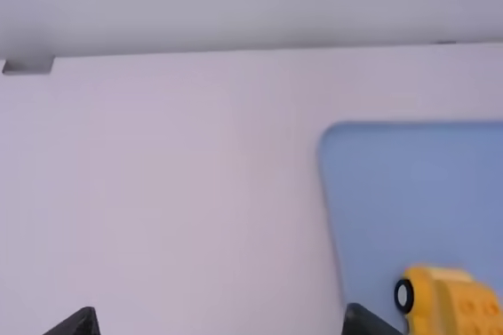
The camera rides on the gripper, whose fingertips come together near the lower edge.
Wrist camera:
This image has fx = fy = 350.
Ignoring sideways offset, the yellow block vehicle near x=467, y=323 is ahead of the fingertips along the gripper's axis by 10.6 centimetres.
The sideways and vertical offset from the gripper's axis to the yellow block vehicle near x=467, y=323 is 16.9 centimetres to the right and 10.9 centimetres down.
